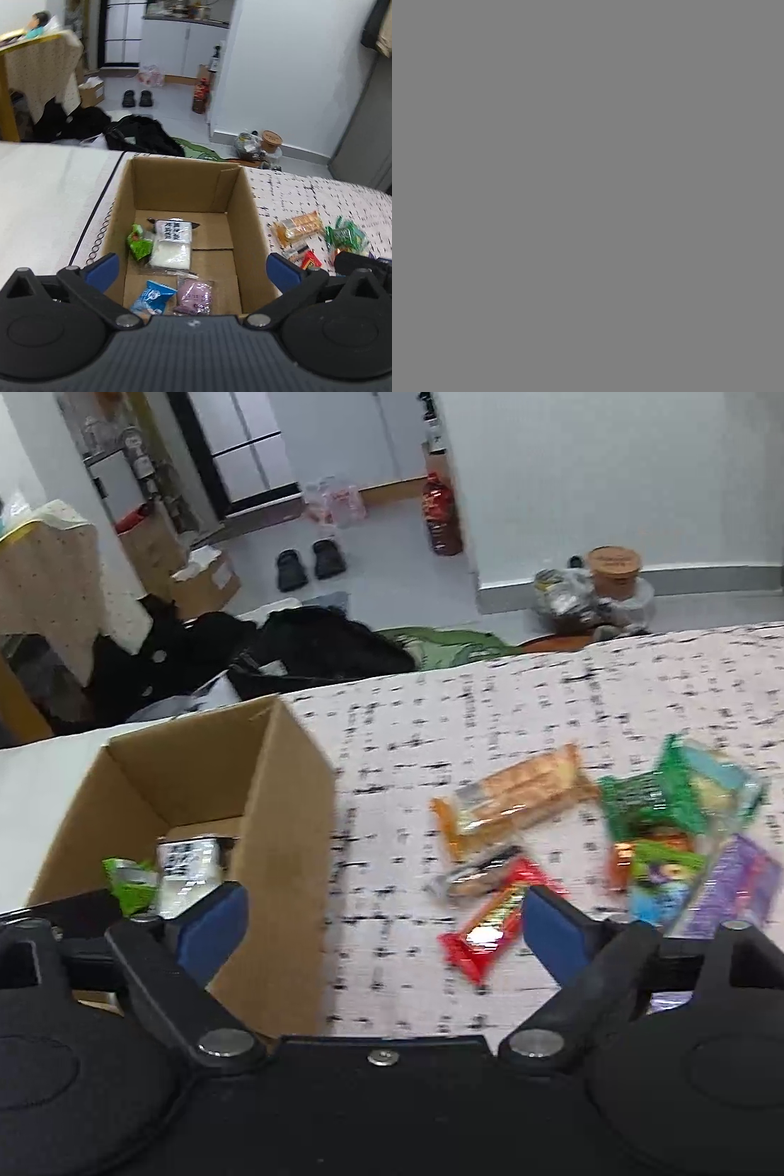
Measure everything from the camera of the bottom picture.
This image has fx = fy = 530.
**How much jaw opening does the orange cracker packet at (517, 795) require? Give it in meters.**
0.040 meters

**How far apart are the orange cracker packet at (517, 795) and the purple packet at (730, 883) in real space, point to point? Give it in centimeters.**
13.9 centimeters

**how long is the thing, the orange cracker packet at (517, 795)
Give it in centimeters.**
9.8 centimeters

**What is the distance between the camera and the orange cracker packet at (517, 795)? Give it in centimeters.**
31.1 centimeters

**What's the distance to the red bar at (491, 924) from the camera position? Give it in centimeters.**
26.5 centimeters

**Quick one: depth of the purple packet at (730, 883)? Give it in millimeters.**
208 millimeters

